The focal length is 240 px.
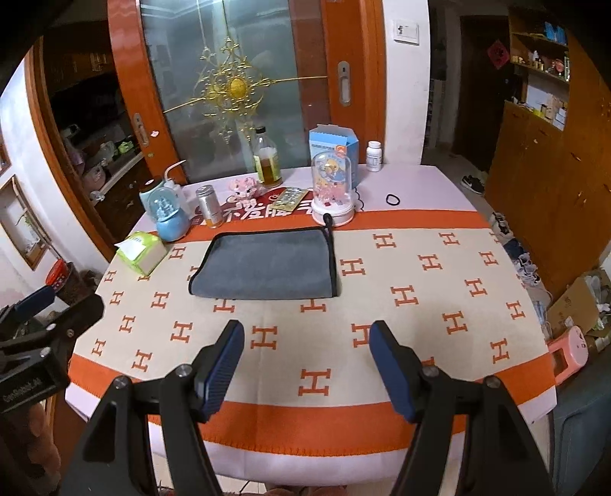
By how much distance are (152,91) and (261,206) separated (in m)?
0.627

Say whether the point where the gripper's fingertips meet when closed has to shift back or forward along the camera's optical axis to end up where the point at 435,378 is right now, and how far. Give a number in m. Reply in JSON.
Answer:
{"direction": "back", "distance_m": 0.053}

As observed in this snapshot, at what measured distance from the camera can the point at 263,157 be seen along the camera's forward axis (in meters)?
0.637

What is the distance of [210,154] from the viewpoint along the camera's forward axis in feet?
2.624

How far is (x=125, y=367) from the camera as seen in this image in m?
0.342

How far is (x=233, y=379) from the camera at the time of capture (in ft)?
1.103

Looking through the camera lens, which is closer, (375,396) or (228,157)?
(375,396)

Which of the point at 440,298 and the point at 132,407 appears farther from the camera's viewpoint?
the point at 440,298

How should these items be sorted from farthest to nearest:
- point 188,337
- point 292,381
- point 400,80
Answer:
point 400,80 > point 188,337 > point 292,381

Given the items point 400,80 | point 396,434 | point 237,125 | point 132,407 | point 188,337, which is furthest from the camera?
point 237,125

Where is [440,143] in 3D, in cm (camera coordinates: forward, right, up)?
(268.5, 195.5, 174.1)

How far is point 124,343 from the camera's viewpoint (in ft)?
1.244

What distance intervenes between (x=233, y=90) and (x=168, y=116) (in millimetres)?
279

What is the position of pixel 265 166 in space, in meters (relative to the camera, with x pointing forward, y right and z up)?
(0.654, -0.125, 0.288)

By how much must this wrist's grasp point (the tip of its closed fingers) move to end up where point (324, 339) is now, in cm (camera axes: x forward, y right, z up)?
(24.4, 2.8, -9.2)

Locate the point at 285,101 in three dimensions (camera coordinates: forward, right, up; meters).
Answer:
(0.659, -0.074, 0.548)

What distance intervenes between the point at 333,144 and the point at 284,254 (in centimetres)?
32.6

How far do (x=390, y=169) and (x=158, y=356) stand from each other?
2.865 feet

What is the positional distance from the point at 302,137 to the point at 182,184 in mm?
525

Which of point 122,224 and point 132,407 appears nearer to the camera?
point 132,407

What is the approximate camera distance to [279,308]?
1.382 ft

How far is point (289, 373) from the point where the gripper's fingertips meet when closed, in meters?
0.253

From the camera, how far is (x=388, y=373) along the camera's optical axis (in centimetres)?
9.6

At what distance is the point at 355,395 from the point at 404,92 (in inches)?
33.66

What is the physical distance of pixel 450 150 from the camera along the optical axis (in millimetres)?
2634

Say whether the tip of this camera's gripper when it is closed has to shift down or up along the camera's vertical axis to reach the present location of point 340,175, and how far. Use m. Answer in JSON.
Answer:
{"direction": "up", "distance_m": 0.223}

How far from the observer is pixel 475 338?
0.328m
